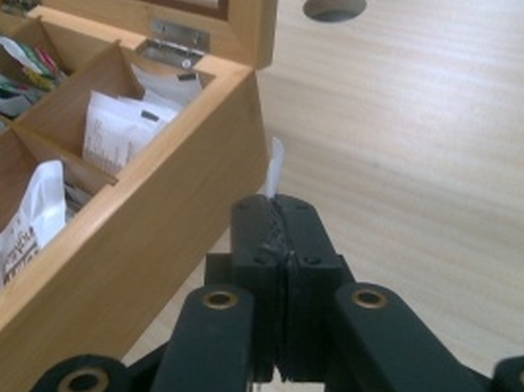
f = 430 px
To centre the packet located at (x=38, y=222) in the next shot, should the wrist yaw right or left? Left
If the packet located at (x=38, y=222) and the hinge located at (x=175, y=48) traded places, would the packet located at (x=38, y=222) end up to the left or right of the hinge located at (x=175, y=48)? Right
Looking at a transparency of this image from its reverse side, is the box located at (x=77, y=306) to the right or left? Right
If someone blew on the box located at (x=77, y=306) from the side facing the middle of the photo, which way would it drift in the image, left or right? Left
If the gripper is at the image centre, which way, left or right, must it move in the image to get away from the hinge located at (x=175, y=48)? Right
